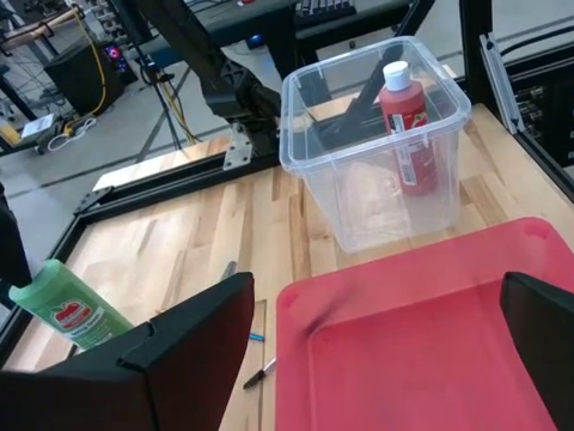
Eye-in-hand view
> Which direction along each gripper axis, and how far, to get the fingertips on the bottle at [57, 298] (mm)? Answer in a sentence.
It's 286 millimeters to the left, 142 millimeters down and 223 millimeters forward in the gripper's frame.
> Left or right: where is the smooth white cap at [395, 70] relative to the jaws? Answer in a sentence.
In the photo, the smooth white cap at [395, 70] is found to the right of the gripper.
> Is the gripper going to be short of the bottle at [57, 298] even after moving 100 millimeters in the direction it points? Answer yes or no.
Yes
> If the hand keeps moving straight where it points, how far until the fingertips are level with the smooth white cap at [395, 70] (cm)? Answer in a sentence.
Depth-wise, along the approach, the smooth white cap at [395, 70] lies in front of the fingers by 35 centimeters.
